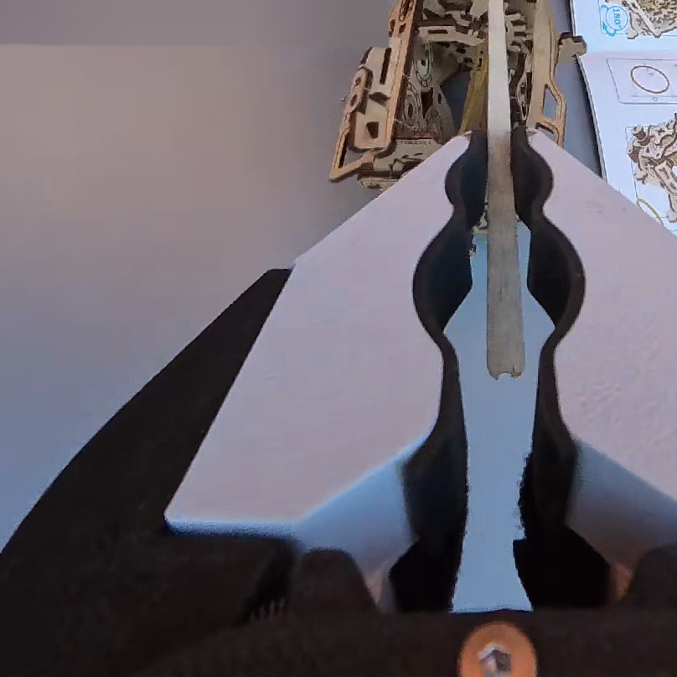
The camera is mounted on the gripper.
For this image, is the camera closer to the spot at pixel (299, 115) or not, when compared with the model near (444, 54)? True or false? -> false
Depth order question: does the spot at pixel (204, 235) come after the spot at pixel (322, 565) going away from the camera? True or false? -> true
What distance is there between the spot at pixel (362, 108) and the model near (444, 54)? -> approx. 1.6 inches
